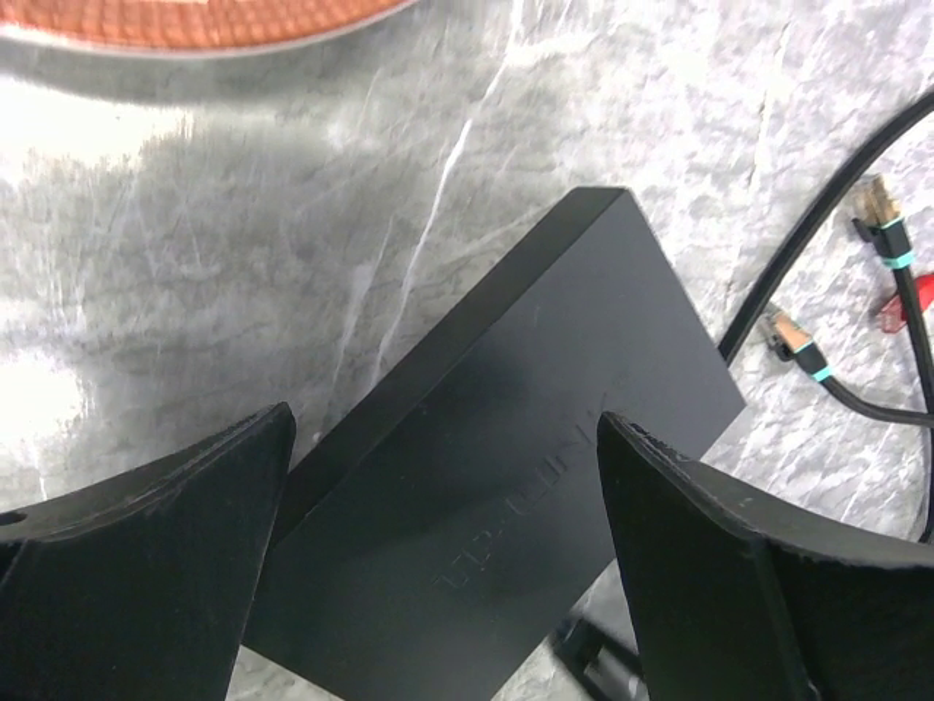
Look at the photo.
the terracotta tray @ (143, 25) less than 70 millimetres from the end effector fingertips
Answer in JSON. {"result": false}
